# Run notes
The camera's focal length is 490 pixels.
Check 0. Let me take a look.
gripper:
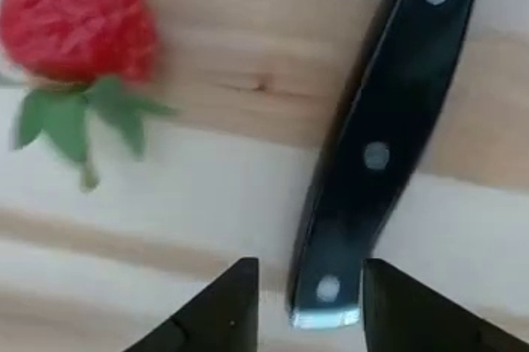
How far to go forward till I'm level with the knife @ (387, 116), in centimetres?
1.5
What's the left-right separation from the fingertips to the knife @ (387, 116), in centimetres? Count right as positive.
1.7
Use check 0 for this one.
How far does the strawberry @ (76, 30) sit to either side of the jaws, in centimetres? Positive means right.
-4.7
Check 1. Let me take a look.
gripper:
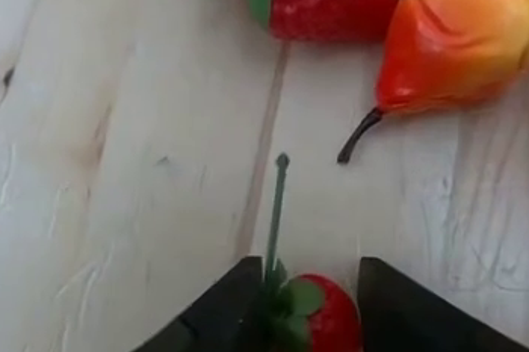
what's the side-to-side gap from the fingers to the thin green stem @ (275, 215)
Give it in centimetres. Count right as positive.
-0.8
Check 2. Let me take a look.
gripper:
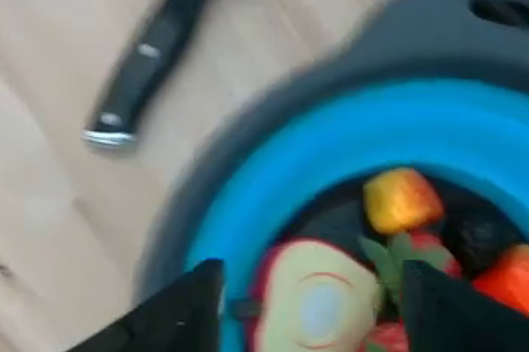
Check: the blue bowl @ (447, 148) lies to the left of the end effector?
No
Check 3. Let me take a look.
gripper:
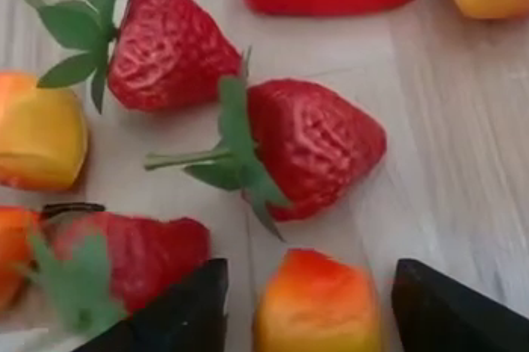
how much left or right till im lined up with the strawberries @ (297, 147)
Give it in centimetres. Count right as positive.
-0.5
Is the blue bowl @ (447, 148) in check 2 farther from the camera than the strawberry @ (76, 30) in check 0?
Yes
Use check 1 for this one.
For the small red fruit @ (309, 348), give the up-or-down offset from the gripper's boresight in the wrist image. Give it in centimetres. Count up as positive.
-0.6
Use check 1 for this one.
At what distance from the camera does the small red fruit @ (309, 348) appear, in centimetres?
9.6
